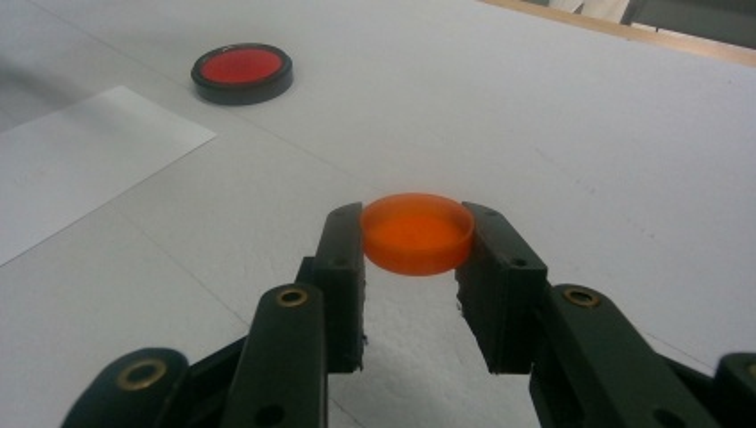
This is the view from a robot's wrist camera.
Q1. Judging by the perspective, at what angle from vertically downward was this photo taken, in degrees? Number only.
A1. 43

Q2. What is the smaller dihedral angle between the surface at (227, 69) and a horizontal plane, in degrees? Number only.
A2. 1

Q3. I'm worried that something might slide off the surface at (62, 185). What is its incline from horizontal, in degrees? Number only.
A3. 0

